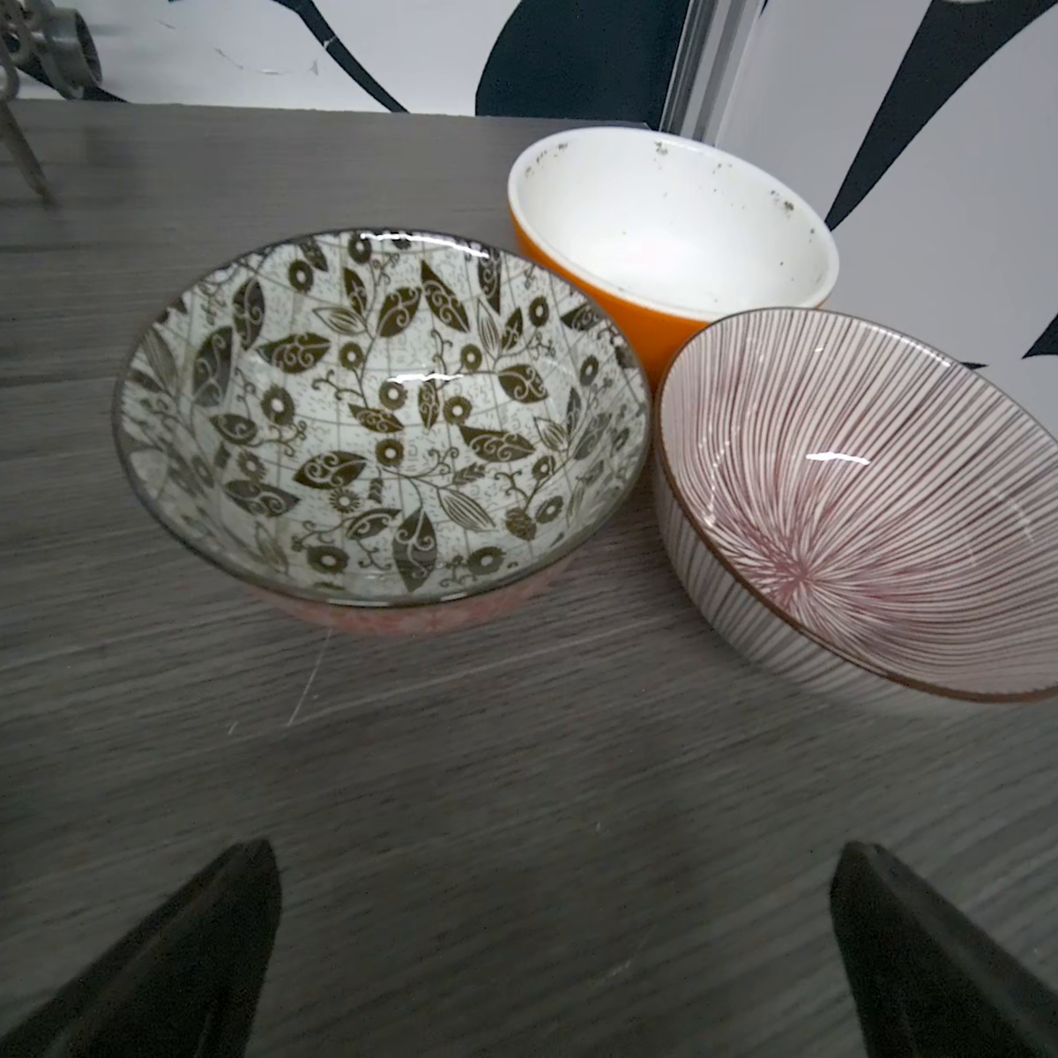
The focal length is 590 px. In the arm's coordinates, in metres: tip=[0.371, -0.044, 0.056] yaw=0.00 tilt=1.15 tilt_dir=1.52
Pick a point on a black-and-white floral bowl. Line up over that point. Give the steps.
Black-and-white floral bowl: at (386, 421)
Where the gripper would land: (547, 919)
Gap right in the image ~ -0.056 m
Gap up in the image ~ 0.122 m
Image right, in the arm's axes = (cos(yaw), sin(yaw)) = (cos(0.00), sin(0.00)) = (1.000, 0.000)
Image up, in the arm's axes = (-sin(yaw), cos(yaw)) = (0.000, 1.000)
Move = gap right * image right + gap up * image up = -0.056 * (1.000, 0.000) + 0.122 * (0.000, 1.000) = (-0.056, 0.122) m
Target = tip + move = (0.371, -0.044) + (-0.056, 0.122) = (0.315, 0.078) m
Distance to move = sqrt((-0.056)**2 + 0.122**2) = 0.134 m
Lined up before moving (within 0.02 m)? 0.134 >= 0.02, so no
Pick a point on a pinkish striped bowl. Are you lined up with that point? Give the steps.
Pinkish striped bowl: at (878, 503)
Where the gripper would land: (547, 919)
Gap right in the image ~ 0.098 m
Gap up in the image ~ 0.103 m
Image right, in the arm's axes = (cos(yaw), sin(yaw)) = (cos(0.00), sin(0.00)) = (1.000, 0.000)
Image up, in the arm's axes = (-sin(yaw), cos(yaw)) = (0.000, 1.000)
Move = gap right * image right + gap up * image up = 0.098 * (1.000, 0.000) + 0.103 * (0.000, 1.000) = (0.098, 0.103) m
Target = tip + move = (0.371, -0.044) + (0.098, 0.103) = (0.469, 0.059) m
Distance to move = sqrt(0.098**2 + 0.103**2) = 0.142 m
Lined up (within 0.02 m)? 0.142 >= 0.02, so no
